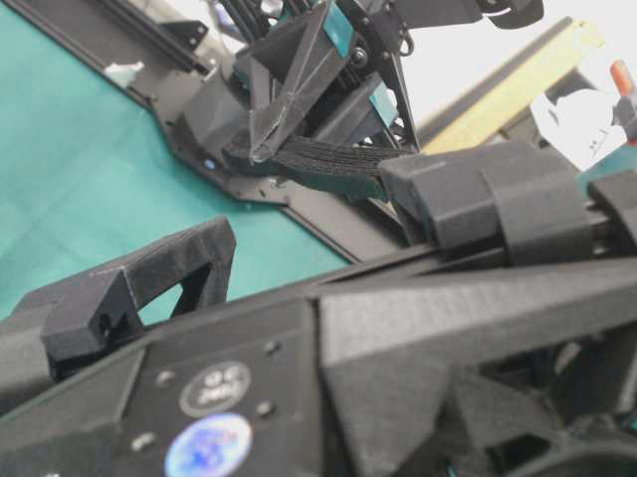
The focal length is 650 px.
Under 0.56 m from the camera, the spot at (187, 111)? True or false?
False.
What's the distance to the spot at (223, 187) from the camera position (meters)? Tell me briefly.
Looks like 0.756 m.
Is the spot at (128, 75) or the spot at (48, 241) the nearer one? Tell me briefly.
Should be the spot at (48, 241).
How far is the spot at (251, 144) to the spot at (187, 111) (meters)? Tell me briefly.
My estimate is 0.526 m.
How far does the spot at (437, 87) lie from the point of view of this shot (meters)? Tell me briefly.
1.576 m, roughly.
